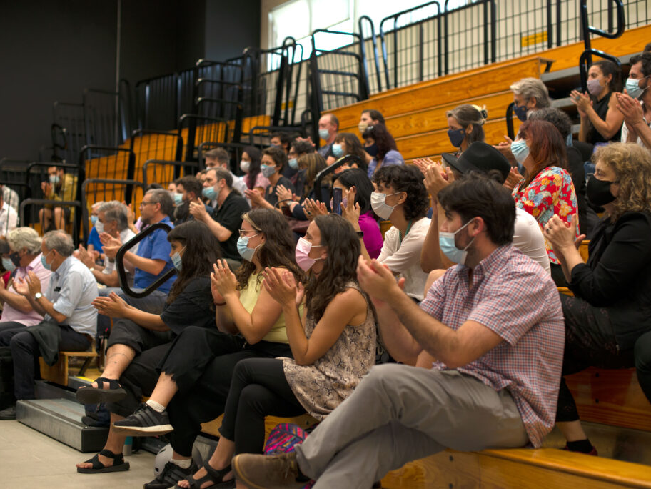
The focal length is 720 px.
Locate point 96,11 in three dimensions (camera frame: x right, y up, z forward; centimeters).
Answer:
(-410, 416, 1297)

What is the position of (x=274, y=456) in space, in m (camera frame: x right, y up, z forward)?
(-0.17, -0.73, 2.48)

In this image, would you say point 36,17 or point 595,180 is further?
point 36,17

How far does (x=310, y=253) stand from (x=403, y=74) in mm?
7531

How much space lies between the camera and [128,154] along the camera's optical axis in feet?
38.1

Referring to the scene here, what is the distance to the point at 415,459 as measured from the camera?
233cm

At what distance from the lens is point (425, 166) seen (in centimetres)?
339

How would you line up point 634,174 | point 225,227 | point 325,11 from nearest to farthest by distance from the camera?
point 634,174, point 225,227, point 325,11

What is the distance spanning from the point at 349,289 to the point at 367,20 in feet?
26.4

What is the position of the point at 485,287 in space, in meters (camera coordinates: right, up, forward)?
(0.48, -0.13, 2.19)

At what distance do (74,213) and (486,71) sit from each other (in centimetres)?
479

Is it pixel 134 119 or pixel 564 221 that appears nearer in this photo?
pixel 564 221

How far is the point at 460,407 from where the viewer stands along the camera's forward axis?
6.93 feet

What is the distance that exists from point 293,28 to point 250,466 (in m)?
10.4

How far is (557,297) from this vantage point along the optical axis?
2216mm

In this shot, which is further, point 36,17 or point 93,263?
point 36,17

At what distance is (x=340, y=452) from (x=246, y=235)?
5.07 feet

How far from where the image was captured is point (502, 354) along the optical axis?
218cm

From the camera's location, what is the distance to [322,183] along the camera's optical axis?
16.3 ft

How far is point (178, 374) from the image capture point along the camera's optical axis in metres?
3.35

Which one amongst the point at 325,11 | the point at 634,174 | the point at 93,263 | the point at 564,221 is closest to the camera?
the point at 634,174

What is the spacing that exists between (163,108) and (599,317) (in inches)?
440

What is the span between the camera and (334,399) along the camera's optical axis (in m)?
2.80
